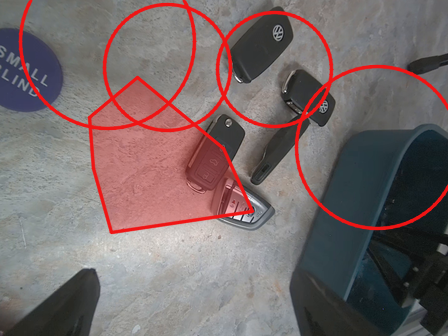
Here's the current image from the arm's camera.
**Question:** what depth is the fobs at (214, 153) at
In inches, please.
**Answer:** roughly 7.1 inches

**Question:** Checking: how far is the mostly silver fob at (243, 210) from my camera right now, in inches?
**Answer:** roughly 8.1 inches

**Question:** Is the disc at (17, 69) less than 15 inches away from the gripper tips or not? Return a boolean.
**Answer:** true

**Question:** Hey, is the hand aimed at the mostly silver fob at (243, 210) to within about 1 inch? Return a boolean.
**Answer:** false

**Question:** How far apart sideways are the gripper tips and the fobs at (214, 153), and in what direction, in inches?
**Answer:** right 0.6 inches

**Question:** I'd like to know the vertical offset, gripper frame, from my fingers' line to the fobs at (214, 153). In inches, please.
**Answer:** up 0.4 inches

